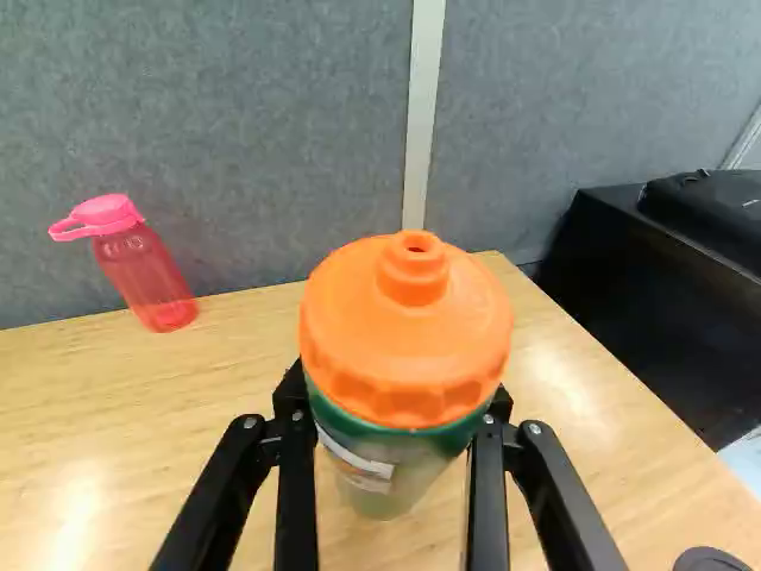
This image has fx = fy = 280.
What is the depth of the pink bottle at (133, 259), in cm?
31.8
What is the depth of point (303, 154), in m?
0.390
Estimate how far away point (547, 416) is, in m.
0.305
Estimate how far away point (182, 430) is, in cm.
28.3
